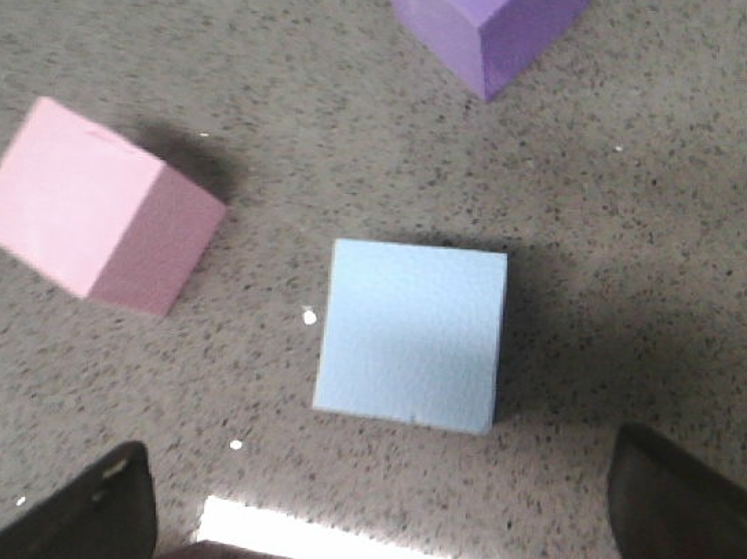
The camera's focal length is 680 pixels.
Query: how should the end effector move to reach the purple cube near (485,32), relative to itself
Measure in metres. A rough figure will do. Tell me briefly.
Result: To get to the purple cube near (485,32): 0.03 meters right, 0.07 meters up and 0.16 meters forward.
